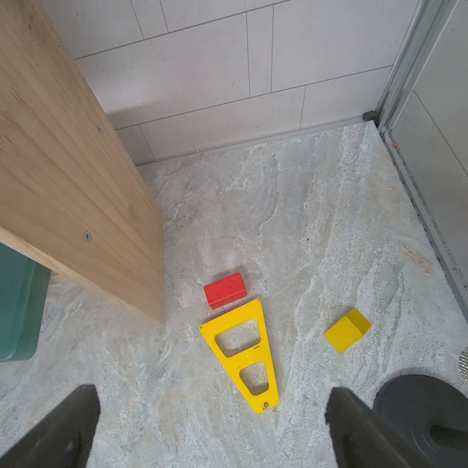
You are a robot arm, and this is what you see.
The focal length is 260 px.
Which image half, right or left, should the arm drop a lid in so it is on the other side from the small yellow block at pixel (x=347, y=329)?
left
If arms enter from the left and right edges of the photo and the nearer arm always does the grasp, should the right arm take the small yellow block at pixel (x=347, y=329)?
yes
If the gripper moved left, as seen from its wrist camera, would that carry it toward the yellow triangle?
no
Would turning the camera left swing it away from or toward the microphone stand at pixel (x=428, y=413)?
away from
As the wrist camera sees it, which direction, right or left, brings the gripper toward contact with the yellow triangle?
right
